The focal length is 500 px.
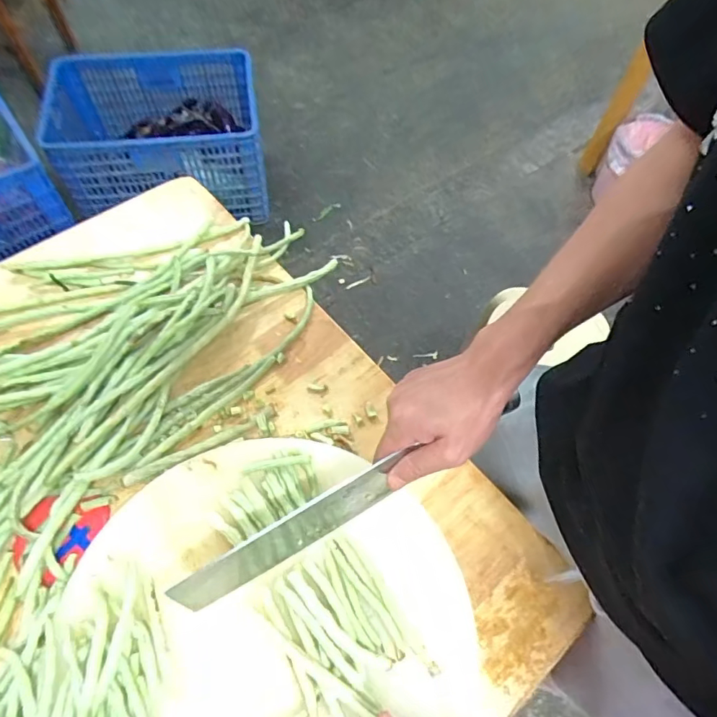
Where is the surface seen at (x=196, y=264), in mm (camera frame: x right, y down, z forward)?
(-211, -123, 649)

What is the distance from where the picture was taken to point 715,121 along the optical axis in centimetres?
26.5

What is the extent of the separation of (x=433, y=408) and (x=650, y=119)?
1.74 metres

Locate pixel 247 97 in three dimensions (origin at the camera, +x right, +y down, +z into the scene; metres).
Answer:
(-0.389, -0.918, 1.748)

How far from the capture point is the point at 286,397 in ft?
1.93

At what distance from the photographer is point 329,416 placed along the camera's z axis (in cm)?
57.8

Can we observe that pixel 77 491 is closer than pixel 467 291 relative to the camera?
Yes

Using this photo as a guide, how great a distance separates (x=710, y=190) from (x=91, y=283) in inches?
25.77

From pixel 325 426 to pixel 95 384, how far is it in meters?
0.25

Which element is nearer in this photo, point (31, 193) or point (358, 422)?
point (358, 422)

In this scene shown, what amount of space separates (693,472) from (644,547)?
0.238ft

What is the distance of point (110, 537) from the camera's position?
1.528 feet

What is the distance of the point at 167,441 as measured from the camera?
0.54m

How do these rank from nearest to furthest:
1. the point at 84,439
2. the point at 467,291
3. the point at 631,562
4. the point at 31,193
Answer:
the point at 631,562, the point at 84,439, the point at 31,193, the point at 467,291

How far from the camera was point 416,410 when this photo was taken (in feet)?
1.26

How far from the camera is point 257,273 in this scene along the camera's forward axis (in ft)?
2.21

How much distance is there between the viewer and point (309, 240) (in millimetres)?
1664

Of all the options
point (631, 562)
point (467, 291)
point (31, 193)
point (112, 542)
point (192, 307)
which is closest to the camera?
point (631, 562)

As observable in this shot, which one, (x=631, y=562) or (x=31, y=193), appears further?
(x=31, y=193)

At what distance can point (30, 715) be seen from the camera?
1.339ft

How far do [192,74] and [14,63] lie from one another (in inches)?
31.53

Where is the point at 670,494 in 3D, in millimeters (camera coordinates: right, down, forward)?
(196, 85, 313)

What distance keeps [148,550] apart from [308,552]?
148 millimetres
